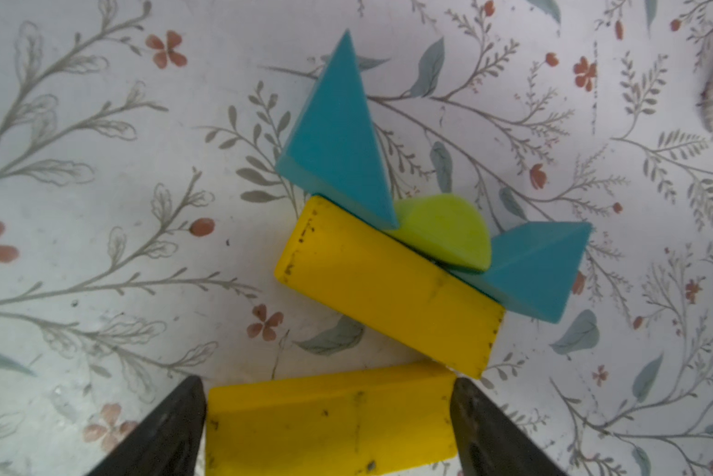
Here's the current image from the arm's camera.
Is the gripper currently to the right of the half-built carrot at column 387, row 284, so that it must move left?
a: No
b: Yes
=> a
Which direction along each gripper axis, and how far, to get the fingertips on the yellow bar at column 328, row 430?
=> Left by 0.1cm, down by 1.6cm, forward by 0.2cm.
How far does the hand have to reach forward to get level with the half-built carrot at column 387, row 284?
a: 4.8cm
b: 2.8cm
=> b
